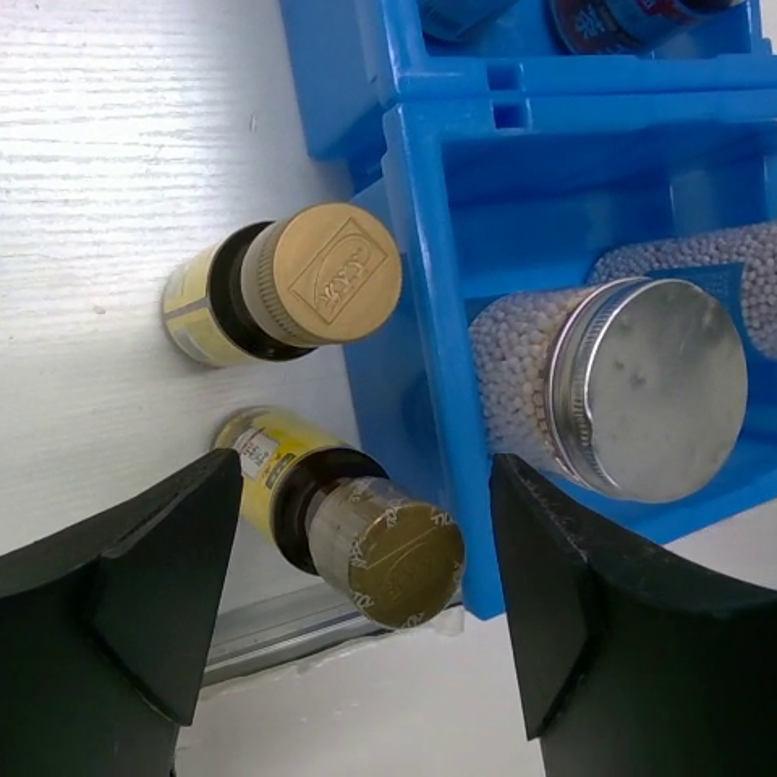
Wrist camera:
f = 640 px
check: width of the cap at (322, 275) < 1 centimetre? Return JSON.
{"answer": false}

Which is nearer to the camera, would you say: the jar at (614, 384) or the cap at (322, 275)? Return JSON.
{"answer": "cap"}

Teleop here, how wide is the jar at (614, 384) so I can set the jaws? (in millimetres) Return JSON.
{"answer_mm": 71}

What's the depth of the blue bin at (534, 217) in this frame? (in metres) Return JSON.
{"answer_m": 0.320}

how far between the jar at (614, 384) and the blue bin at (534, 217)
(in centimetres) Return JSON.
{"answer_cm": 19.0}

